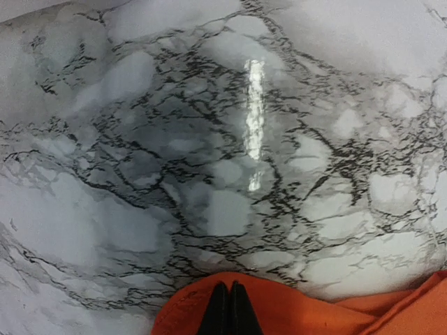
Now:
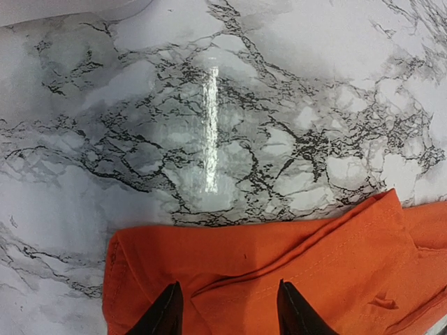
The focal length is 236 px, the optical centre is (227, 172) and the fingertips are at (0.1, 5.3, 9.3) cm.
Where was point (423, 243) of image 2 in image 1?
out of view
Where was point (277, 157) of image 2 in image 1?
[307, 173]
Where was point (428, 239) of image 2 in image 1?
out of view
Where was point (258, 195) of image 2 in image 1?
[279, 220]
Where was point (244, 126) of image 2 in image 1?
[265, 133]
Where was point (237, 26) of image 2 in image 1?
[258, 6]
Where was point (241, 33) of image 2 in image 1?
[263, 14]
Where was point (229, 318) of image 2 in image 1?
out of view
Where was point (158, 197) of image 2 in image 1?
[156, 215]
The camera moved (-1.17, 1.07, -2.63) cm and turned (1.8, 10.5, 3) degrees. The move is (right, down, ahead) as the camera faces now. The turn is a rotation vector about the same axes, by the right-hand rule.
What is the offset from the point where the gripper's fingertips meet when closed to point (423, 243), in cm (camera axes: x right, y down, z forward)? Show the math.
Match in image 1: out of view, so can't triangulate
Estimated depth ≈ 17.1 cm
Right of the camera ≈ 19.4 cm
Down from the camera ≈ 7.1 cm
From the fingertips = (right, down, depth) - fingertips = (19.4, 7.1, 17.1) - (0.1, 5.3, 9.3) = (19.3, 1.8, 7.8) cm
Between the fingers? no
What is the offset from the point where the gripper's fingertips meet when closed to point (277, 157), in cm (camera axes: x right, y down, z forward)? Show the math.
Match in image 1: (307, 173)
Lens distortion: small
Corrected for the turn = (307, 173) rotated by (-1.8, -10.5, -3) degrees = (261, 177)
Disparity in y = 177 - 157 = 20 px
Pixels from centre = 177 - 172 = 5 px
Depth = (focal length · move down - pixels from centre · move ahead) / disparity = (236 · 1.07 - 5 · (-2.63)) / 20 = (252.52 - (-13.15)) / 20 = 265.67 / 20 = 13.3 cm
Right of the camera = (x - centre x) · depth / focal length = (277 - 227) · 13.3 / 236 = 2.8 cm
Down from the camera = (y - centre y) · depth / focal length = (157 - 172) · 13.3 / 236 = -0.8 cm
From the fingertips = (right, down, depth) - fingertips = (2.8, -0.8, 13.3) - (0.1, 5.3, 9.3) = (2.7, -6.1, 4.0) cm
Between the fingers? no
